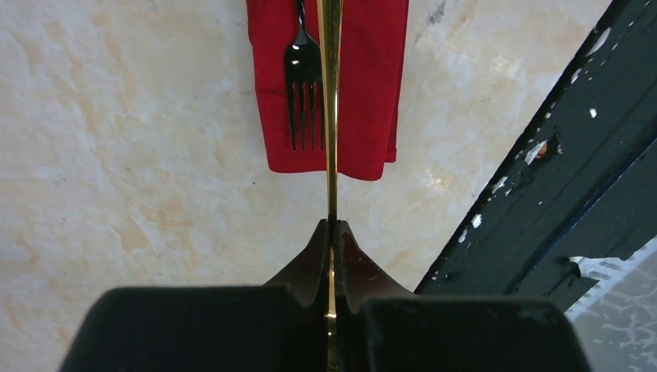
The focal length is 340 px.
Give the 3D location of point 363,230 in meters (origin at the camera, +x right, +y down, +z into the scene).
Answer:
(0.023, 0.034, 0.256)

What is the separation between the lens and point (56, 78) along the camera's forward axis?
8.36 inches

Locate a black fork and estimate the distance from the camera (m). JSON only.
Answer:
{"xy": [305, 93], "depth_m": 0.190}

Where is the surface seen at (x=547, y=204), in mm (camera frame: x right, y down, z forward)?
(146, 13, 227)

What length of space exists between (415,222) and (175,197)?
0.600 ft

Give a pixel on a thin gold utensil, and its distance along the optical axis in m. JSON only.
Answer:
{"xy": [331, 116], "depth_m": 0.135}

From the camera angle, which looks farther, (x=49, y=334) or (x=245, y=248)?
(x=49, y=334)

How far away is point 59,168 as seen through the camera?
0.822 feet

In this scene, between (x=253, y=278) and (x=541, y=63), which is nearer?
(x=541, y=63)

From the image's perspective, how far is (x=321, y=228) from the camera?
5.37 inches

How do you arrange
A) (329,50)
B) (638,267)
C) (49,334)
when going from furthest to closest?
1. (49,334)
2. (638,267)
3. (329,50)

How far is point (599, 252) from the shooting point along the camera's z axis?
0.780 feet

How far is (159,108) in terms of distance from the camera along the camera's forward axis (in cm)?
21.7

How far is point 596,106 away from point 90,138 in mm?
327

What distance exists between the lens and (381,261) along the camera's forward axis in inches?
10.68

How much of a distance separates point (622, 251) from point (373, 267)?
24.3 cm

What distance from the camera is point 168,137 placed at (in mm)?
228

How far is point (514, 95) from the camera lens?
19.3 centimetres

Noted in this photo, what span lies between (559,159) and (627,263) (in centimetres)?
10.8
